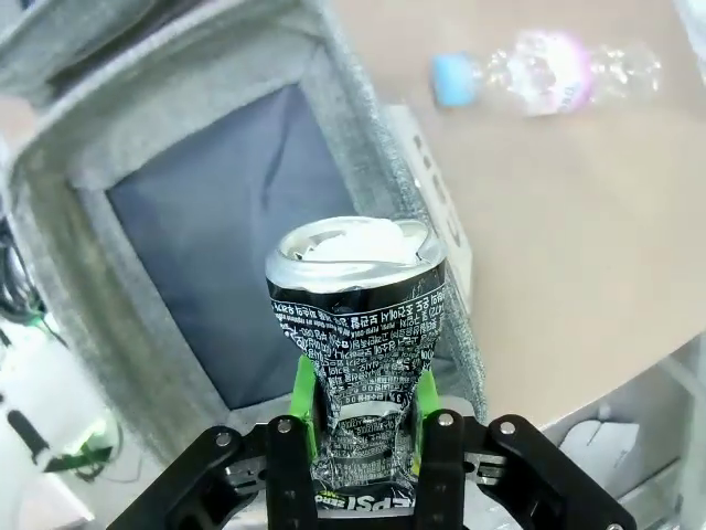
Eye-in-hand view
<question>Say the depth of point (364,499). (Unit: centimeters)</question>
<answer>12.0cm</answer>
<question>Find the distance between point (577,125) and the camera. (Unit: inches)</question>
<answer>9.9in</answer>
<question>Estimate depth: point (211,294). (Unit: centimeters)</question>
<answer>27.9cm</answer>
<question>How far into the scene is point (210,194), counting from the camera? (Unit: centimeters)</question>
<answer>25.6cm</answer>
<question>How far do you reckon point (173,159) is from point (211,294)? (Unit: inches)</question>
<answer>3.9in</answer>
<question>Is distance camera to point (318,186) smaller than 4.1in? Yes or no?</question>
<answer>no</answer>
